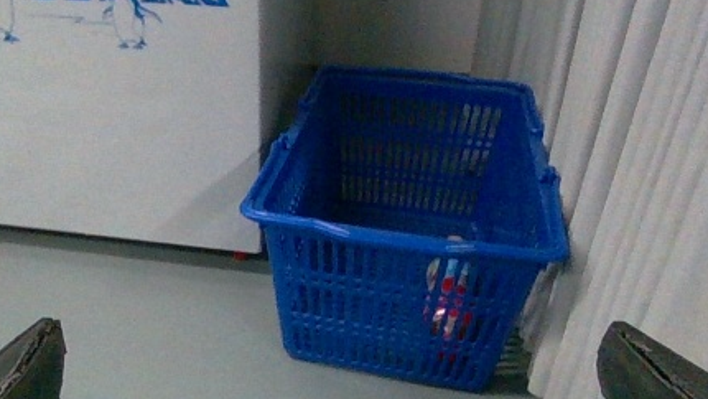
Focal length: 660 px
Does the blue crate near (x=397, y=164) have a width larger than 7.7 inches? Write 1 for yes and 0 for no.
1

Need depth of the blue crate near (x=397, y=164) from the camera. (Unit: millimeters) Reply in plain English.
The camera is separated from the blue crate near (x=397, y=164) by 1055 millimeters.

